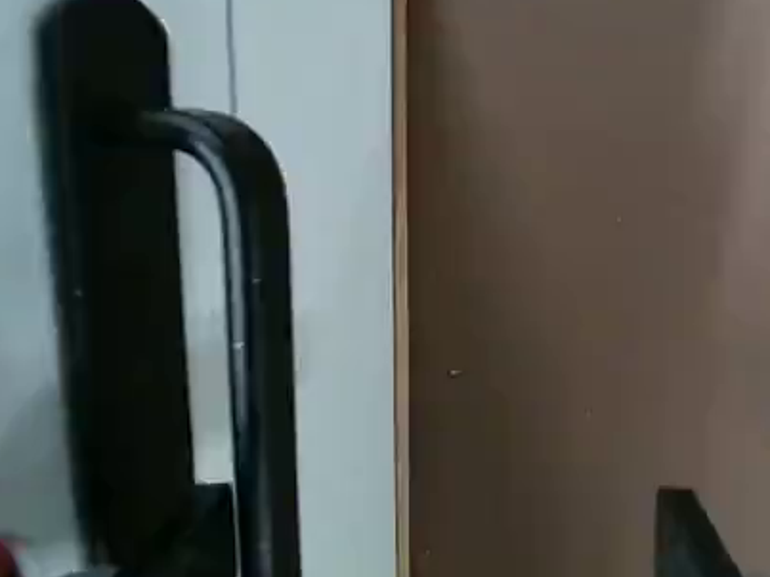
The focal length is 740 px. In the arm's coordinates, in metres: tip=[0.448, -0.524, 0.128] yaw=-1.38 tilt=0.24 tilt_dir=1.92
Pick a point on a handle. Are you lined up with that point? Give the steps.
Handle: at (268, 363)
Going straight down, the gripper lands at: (553, 337)
Gap right in the picture ~ -0.019 m
Gap up in the picture ~ 0.039 m (as if seen from straight overhead; perspective puts the point's pixel below the landing spot)
Picture right, in the arm's axes = (cos(yaw), sin(yaw)) = (cos(-1.38), sin(-1.38)) = (0.190, -0.982)
Picture up, in the arm's axes = (-sin(yaw), cos(yaw)) = (0.982, 0.190)
Move = gap right * picture right + gap up * picture up = -0.019 * (0.190, -0.982) + 0.039 * (0.982, 0.190) = (0.035, 0.026) m
New position = tip + move = (0.448, -0.524) + (0.035, 0.026) = (0.483, -0.498) m
Length of the move = sqrt(0.035**2 + 0.026**2) = 0.044 m
Lined up (within 0.02 m)? 0.044 >= 0.02, so no
